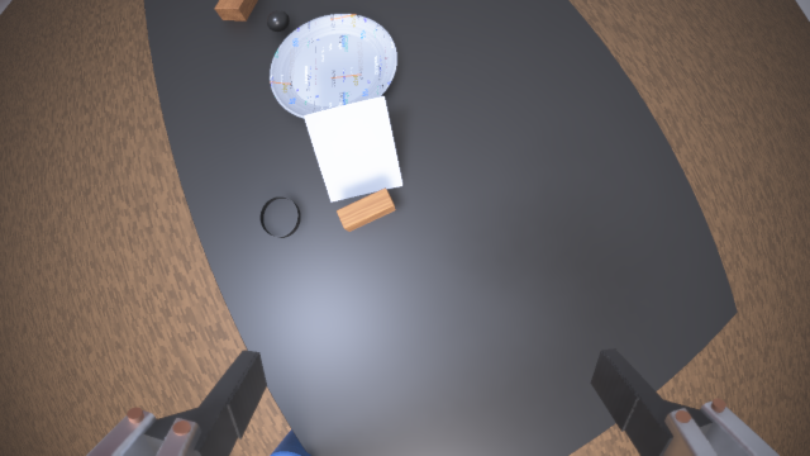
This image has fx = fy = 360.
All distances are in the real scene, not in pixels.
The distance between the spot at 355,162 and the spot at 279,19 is 30.0 cm.
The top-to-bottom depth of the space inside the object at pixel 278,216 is 1.2 cm.
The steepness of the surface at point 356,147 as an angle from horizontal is 43°.
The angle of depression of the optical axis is 83°.
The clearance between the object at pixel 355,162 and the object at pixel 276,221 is 4.8 cm.
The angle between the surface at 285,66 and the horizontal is 28°.
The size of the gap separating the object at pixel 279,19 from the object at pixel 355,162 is 22.4 cm.
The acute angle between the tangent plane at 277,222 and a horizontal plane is 0°.
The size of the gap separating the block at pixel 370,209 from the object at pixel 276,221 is 6.0 cm.
